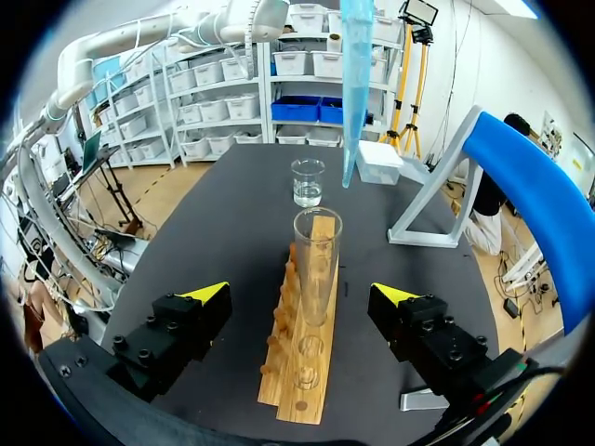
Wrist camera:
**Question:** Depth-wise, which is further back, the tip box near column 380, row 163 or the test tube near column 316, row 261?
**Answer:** The tip box.

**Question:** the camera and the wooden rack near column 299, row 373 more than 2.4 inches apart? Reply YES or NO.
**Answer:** YES

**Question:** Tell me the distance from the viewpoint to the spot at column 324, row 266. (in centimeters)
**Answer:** The depth is 8.9 centimeters.

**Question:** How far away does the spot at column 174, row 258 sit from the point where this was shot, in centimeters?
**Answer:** I'd estimate 30.1 centimeters.

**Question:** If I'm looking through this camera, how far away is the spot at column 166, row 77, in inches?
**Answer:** I'd estimate 52.7 inches.

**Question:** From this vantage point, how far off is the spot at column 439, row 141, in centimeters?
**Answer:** Its depth is about 189.0 centimeters.

